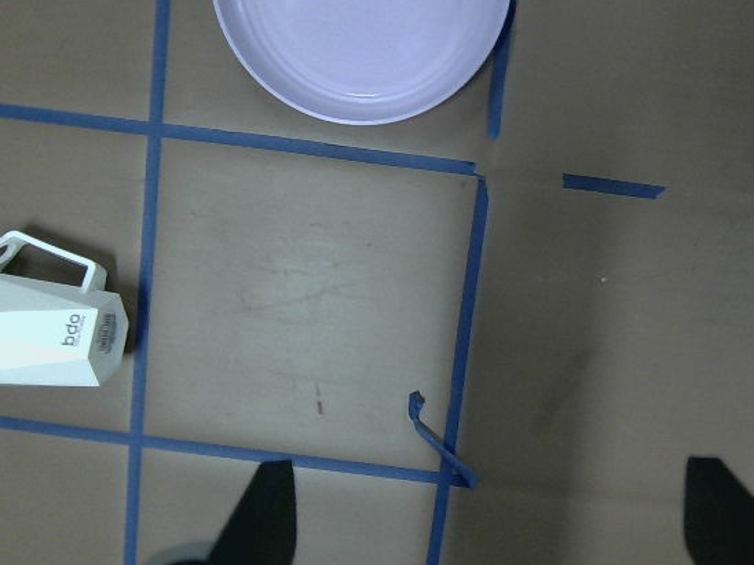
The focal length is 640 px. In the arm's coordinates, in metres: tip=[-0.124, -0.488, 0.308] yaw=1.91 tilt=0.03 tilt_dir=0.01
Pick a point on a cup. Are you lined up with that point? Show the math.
Cup: at (55, 333)
Going straight down, the gripper lands at: (465, 258)
Error right in the picture ≈ -0.269 m
Error up in the picture ≈ -0.035 m
Picture right, in the arm's axes = (cos(yaw), sin(yaw)) = (cos(1.91), sin(1.91)) = (-0.333, 0.943)
Picture up, in the arm's axes = (-sin(yaw), cos(yaw)) = (-0.943, -0.333)
Move = error right × picture right + error up × picture up = -0.269 × (-0.333, 0.943) + (-0.035) × (-0.943, -0.333) = (0.123, -0.242) m
New position = tip + move = (-0.124, -0.488) + (0.123, -0.242) = (-0.001, -0.730) m
Length of the move = √(0.123² + (-0.242)²) = 0.271 m
Lined up (within 0.02 m)? 0.271 ≥ 0.02, so no
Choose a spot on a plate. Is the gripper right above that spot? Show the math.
Plate: at (361, 8)
Going straight down, the gripper lands at: (465, 258)
Error right in the picture ≈ -0.070 m
Error up in the picture ≈ 0.177 m
Picture right, in the arm's axes = (cos(yaw), sin(yaw)) = (cos(1.91), sin(1.91)) = (-0.333, 0.943)
Picture up, in the arm's axes = (-sin(yaw), cos(yaw)) = (-0.943, -0.333)
Move = error right × picture right + error up × picture up = -0.070 × (-0.333, 0.943) + 0.177 × (-0.943, -0.333) = (-0.144, -0.125) m
New position = tip + move = (-0.124, -0.488) + (-0.144, -0.125) = (-0.268, -0.613) m
Length of the move = √((-0.144)² + (-0.125)²) = 0.191 m
Lined up (within 0.02 m)? 0.191 ≥ 0.02, so no
